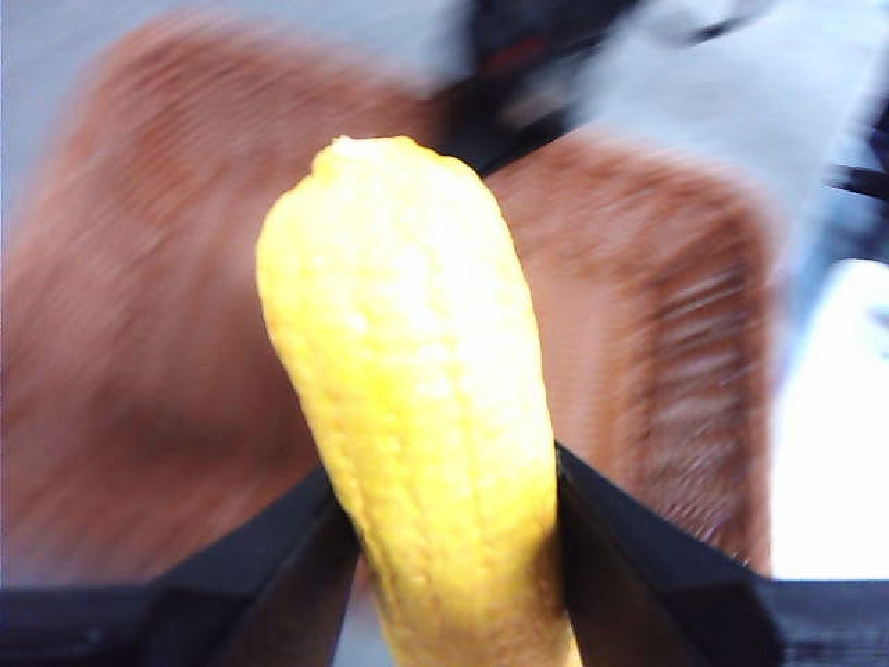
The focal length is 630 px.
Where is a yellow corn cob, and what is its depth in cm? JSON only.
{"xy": [418, 403], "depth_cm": 8.5}
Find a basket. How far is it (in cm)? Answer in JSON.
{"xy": [154, 349], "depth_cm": 26.5}
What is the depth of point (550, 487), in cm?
9.9
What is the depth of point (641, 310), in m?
0.31
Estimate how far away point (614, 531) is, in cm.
8.3
